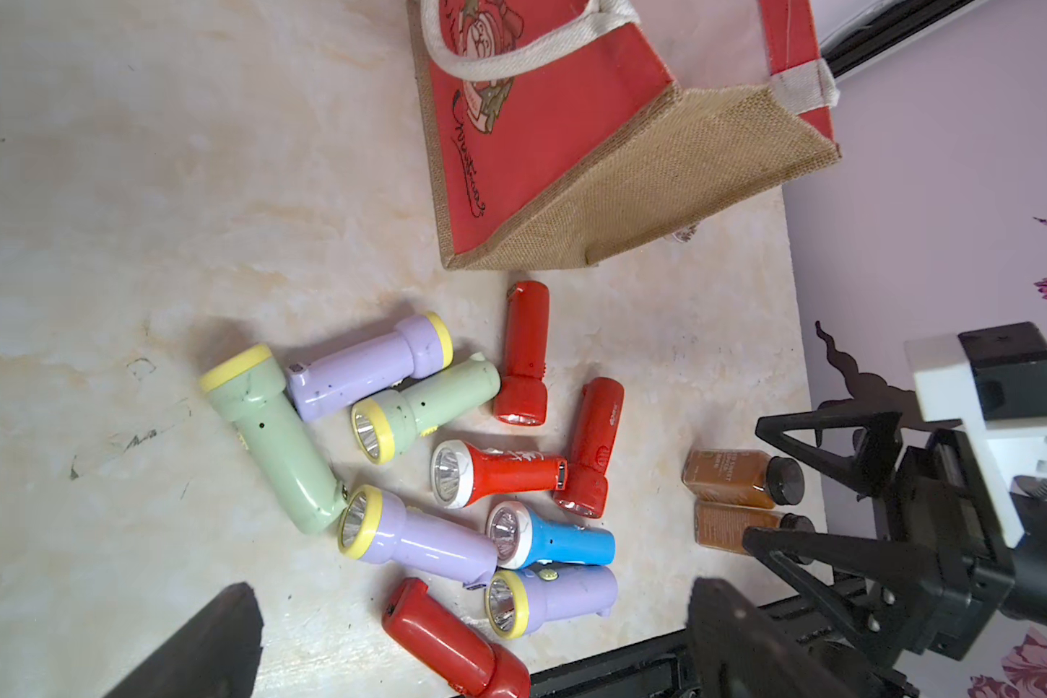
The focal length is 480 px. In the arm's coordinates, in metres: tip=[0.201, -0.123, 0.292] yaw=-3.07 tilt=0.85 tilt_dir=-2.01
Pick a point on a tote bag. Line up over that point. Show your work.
Tote bag: pixel (559, 120)
Where the gripper would land: (270, 514)
Gap right in the picture ≈ 0.128 m
Gap up in the picture ≈ 0.226 m
Picture right, in the arm's axes = (cos(yaw), sin(yaw)) = (cos(-3.07), sin(-3.07)) = (-0.997, -0.072)
Picture up, in the arm's axes = (-sin(yaw), cos(yaw)) = (0.072, -0.997)
Move = gap right · picture right + gap up · picture up = 0.128 · (-0.997, -0.072) + 0.226 · (0.072, -0.997) = (-0.111, -0.235) m
Target = tip + move = (0.201, -0.123) + (-0.111, -0.235) = (0.090, -0.358) m
Distance to move = √((-0.111)² + (-0.235)²) = 0.260 m
Lined up to begin with (within 0.02 m)? 0.260 ≥ 0.02, so no
